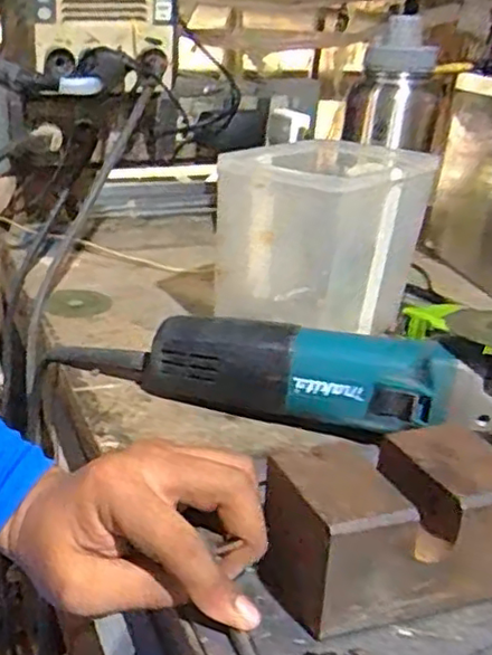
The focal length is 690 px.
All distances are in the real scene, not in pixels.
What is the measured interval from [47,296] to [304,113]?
0.411 metres

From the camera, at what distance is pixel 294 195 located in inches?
24.53

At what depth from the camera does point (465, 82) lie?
81.5 cm

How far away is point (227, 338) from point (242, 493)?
0.578 ft

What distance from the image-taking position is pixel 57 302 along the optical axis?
0.657m

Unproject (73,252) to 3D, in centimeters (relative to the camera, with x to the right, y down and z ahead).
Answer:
(-21.0, -8.9, 81.0)

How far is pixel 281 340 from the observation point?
0.472 m

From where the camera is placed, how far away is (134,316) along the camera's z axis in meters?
0.650

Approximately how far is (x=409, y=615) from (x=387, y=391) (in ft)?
0.515

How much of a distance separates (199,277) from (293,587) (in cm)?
47.6

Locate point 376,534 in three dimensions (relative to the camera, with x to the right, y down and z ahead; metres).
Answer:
(0.053, 0.088, 0.300)

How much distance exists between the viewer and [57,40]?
72.1 cm

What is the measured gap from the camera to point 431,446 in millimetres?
356

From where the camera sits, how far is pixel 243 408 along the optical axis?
491mm

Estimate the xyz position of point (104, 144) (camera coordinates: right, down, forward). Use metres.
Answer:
(-0.177, -0.220, 0.839)

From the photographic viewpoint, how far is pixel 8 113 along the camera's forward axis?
777 millimetres

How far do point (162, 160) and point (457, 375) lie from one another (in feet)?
1.800
